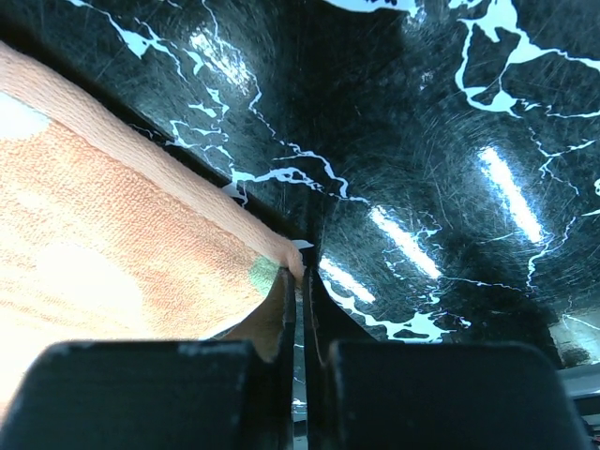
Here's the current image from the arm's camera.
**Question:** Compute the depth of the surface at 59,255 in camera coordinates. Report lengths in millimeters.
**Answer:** It's about 142 mm away.

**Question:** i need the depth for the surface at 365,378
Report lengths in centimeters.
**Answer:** 3.2 cm.

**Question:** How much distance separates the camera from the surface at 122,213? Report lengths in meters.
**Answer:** The surface at 122,213 sits about 0.124 m away.

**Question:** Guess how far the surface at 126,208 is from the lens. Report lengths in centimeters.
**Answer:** Somewhere near 12.2 cm.

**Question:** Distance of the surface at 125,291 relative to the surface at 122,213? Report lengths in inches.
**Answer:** It comes to 2.0 in.

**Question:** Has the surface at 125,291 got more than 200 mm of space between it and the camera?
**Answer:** No

